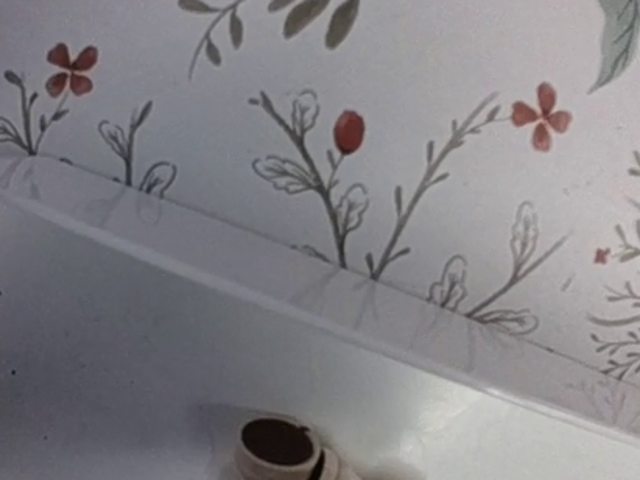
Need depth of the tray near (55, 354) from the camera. Approximately 10 centimeters.
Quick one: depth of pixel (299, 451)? Approximately 10 centimeters.
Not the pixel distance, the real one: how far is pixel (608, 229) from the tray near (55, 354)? Approximately 12 centimeters.
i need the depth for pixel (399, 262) Approximately 10 centimeters.
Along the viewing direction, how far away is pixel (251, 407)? Approximately 10 centimeters.
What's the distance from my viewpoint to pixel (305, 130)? Approximately 10 centimeters.
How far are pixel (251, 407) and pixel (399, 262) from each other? Approximately 4 centimeters.
